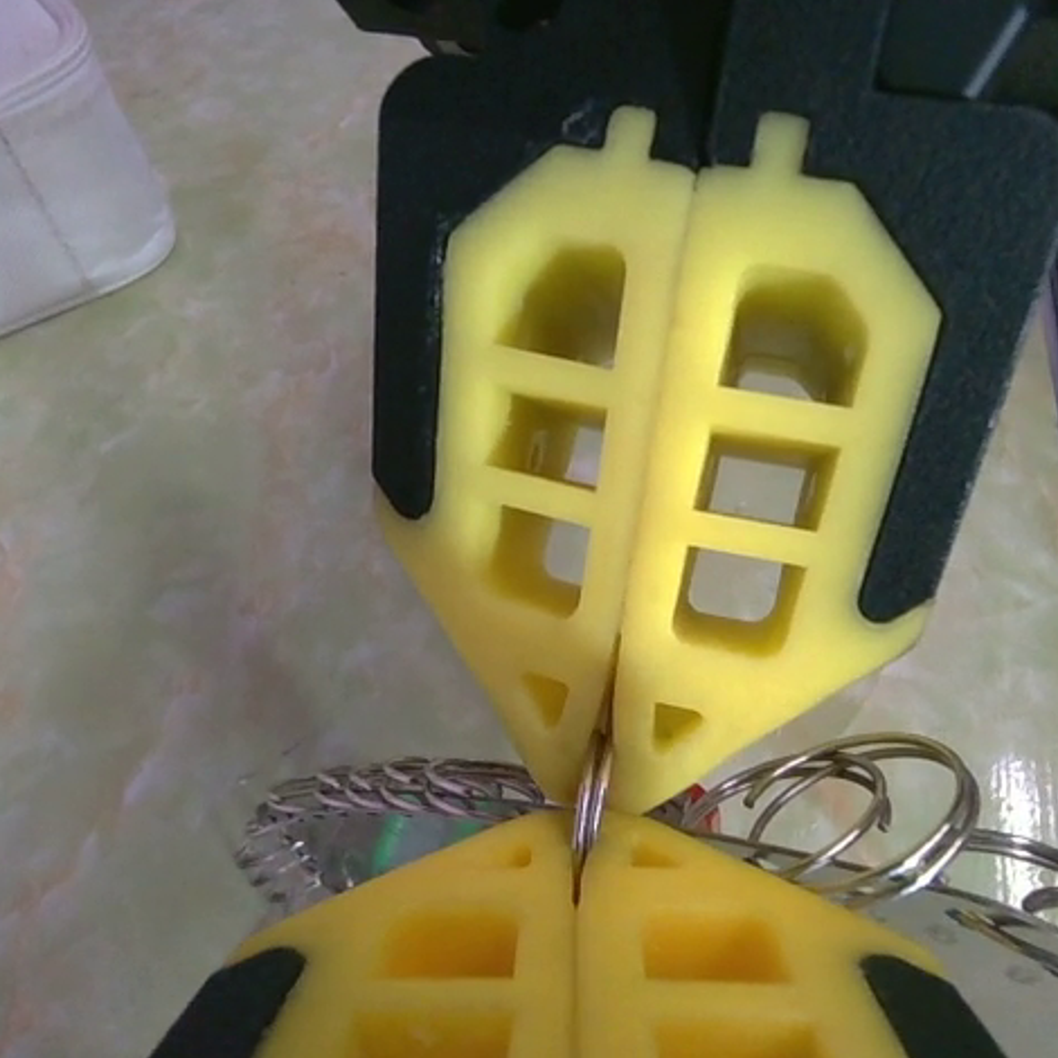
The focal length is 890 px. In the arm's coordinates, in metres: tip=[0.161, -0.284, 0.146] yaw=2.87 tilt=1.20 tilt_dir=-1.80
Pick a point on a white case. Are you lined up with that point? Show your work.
White case: at (7, 201)
Where the gripper would land, going straight down: (575, 802)
Offset right in the image ~ -0.234 m
Offset up in the image ~ 0.274 m
Image right, in the arm's axes = (cos(yaw), sin(yaw)) = (cos(2.87), sin(2.87)) = (-0.963, 0.268)
Image up, in the arm's axes = (-sin(yaw), cos(yaw)) = (-0.268, -0.963)
Move = offset right * image right + offset up * image up = -0.234 * (-0.963, 0.268) + 0.274 * (-0.268, -0.963) = (0.152, -0.327) m
Goal = tip + move = (0.161, -0.284) + (0.152, -0.327) = (0.313, -0.611) m
Length of the move = sqrt(0.152**2 + (-0.327)**2) = 0.361 m
Lined up (within 0.02 m)? 0.361 >= 0.02, so no
